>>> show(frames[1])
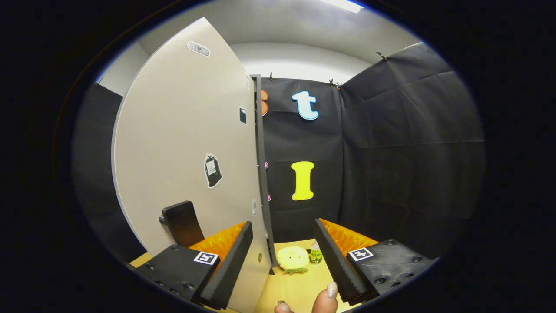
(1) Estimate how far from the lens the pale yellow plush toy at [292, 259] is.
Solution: Close to 518 mm.
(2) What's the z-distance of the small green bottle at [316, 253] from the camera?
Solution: That's 520 mm.
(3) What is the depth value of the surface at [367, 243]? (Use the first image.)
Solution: Its depth is about 77 mm.
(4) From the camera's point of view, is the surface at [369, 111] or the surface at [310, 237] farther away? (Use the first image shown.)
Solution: The more distant is the surface at [310, 237].
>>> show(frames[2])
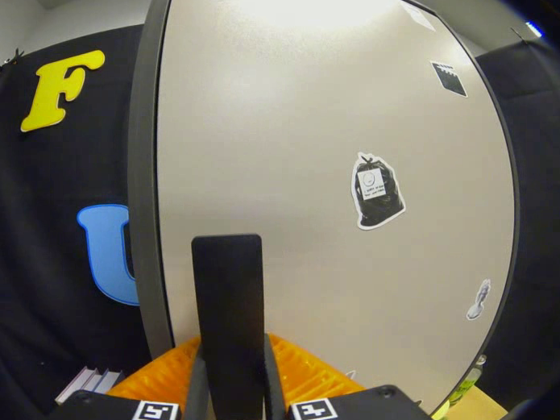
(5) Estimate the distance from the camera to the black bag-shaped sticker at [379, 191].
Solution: I'd estimate 163 mm.
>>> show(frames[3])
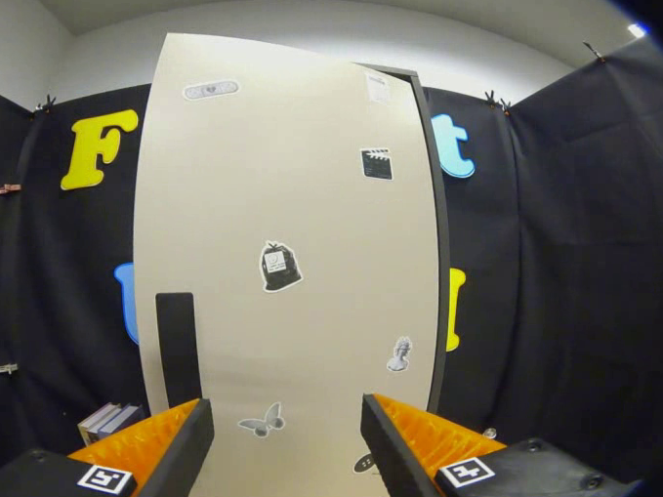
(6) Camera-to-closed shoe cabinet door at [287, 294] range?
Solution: Depth: 286 mm.
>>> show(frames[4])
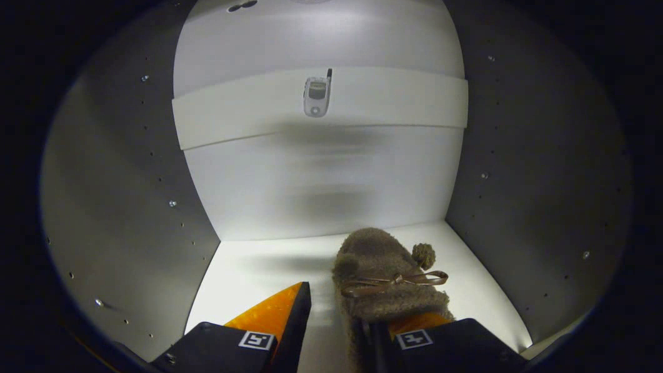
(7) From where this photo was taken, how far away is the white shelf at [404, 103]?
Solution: Approximately 190 mm.
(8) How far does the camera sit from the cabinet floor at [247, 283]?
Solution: 193 mm from the camera.
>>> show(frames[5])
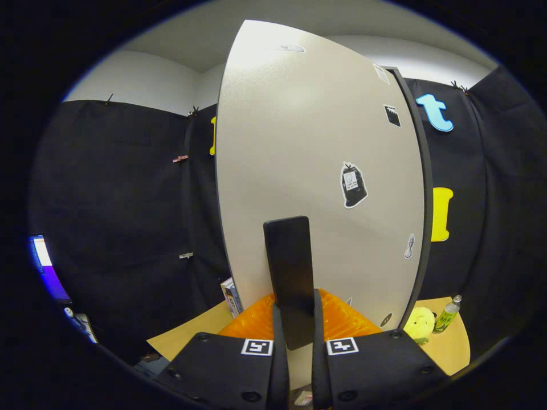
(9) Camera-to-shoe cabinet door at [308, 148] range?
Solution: It's 150 mm away.
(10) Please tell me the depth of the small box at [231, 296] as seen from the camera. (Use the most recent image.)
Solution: Roughly 578 mm from the viewpoint.
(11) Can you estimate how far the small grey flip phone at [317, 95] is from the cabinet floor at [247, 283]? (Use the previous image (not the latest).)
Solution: Just about 241 mm.
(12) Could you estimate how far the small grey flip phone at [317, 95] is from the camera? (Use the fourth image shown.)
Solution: 181 mm.
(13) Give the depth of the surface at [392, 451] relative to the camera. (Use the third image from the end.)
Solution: Roughly 97 mm.
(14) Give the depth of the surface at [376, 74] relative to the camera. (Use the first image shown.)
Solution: It's about 530 mm away.
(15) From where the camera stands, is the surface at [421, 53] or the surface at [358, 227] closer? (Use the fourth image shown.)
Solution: It looks like the surface at [421, 53] is nearer.
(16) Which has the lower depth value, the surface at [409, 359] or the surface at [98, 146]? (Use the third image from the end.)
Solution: The surface at [409, 359] is the nearer one.
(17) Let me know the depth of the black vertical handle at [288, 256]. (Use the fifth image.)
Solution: The camera is 115 mm from the black vertical handle at [288, 256].
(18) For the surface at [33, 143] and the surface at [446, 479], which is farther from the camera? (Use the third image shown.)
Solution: That's the surface at [33, 143].
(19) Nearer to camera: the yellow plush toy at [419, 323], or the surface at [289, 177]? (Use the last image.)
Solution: The surface at [289, 177] is the nearer one.
